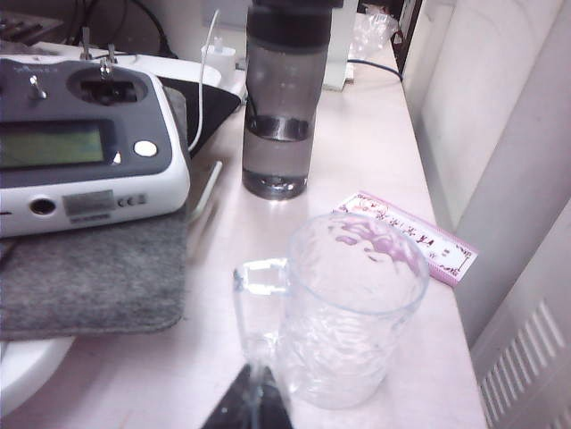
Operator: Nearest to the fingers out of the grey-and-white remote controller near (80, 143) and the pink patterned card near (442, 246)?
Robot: the grey-and-white remote controller
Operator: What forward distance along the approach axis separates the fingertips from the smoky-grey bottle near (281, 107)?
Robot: about 29.3 centimetres
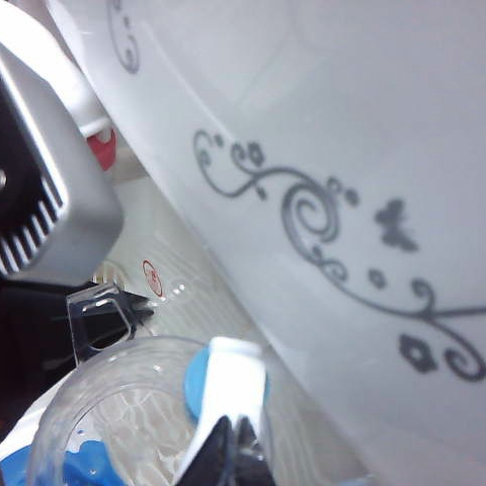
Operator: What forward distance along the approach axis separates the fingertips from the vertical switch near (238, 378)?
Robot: about 1.8 centimetres
